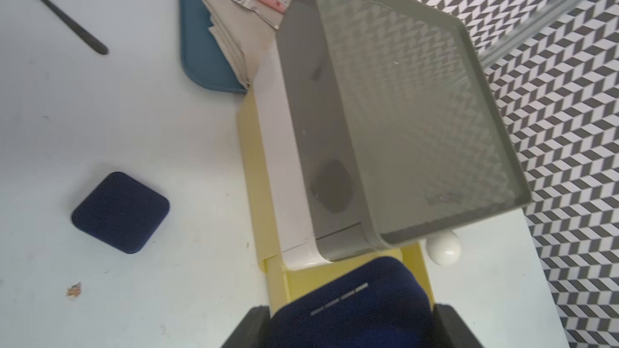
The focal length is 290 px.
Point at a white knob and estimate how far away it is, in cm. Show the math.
Position in the image: (443, 245)
Endpoints: (427, 254), (460, 243)
Apparent span = sqrt((460 - 427)^2 + (254 - 243)^2) = 35 px
Real span ≈ 2.9 cm
Distance from the camera = focal length * real span / apparent span = 290 * 2.9 / 35 = 24.0 cm
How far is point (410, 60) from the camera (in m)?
0.257
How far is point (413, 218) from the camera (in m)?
0.197
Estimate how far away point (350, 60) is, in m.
0.214
